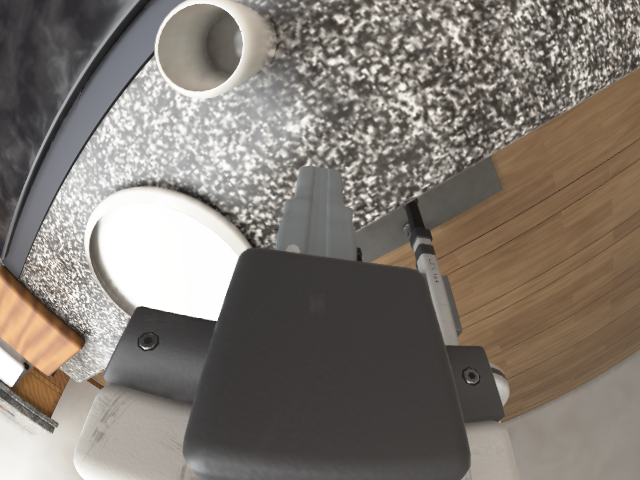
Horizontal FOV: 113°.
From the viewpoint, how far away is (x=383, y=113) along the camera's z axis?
274mm

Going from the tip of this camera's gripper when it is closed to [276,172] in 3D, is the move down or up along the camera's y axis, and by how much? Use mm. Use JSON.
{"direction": "up", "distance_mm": 36}

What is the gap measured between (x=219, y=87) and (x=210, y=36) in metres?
0.107

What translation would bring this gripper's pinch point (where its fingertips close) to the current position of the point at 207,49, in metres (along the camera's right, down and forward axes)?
(-0.099, -0.138, 0.074)

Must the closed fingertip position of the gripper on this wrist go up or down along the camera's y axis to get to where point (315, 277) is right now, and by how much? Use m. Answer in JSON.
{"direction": "down", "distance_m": 0.036}

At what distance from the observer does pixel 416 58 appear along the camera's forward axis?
242mm

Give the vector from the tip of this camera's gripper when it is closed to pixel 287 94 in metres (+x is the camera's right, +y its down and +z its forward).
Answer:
(-0.028, -0.099, 0.101)

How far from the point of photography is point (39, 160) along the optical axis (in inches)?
11.18

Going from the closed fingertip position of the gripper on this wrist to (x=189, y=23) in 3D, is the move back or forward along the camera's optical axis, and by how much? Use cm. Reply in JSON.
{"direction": "forward", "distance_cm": 2.2}

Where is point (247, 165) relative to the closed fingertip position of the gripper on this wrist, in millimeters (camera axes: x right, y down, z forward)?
(-71, -43, 143)

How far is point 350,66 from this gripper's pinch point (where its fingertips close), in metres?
0.149

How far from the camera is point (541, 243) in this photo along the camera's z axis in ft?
4.853

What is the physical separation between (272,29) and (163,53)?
0.092 meters

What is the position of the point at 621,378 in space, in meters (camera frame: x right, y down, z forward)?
(3.358, 1.543, 2.251)

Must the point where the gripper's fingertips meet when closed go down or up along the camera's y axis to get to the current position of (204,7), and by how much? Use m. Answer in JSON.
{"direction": "up", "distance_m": 0.134}

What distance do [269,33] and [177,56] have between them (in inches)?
2.77

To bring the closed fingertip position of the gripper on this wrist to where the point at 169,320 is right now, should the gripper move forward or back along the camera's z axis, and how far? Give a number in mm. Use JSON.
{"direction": "back", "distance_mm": 105}

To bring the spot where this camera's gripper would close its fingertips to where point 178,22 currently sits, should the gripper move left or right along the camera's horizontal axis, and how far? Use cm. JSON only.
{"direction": "left", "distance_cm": 9.6}

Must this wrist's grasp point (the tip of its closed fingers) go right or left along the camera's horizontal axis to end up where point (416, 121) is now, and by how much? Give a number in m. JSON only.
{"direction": "right", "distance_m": 0.089}

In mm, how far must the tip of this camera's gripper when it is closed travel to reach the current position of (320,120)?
139
